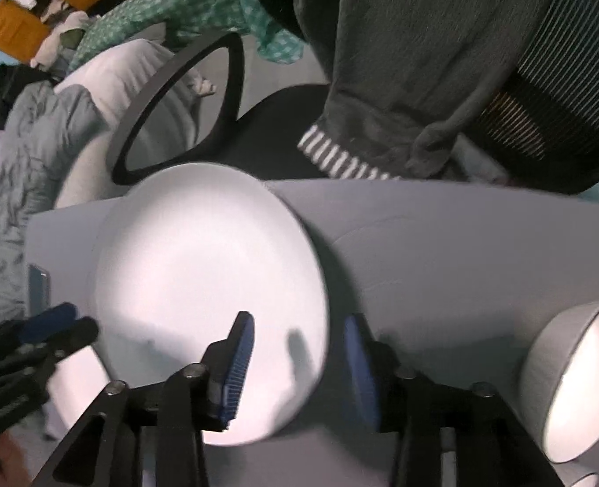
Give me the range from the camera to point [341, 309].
about 16.0 cm
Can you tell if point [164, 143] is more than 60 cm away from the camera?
yes
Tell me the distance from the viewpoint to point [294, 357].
about 13.9 cm
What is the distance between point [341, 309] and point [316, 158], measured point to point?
about 29.0 cm
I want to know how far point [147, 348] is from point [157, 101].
about 31.8 cm
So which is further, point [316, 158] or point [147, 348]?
point [316, 158]
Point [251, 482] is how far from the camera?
about 16.2 cm
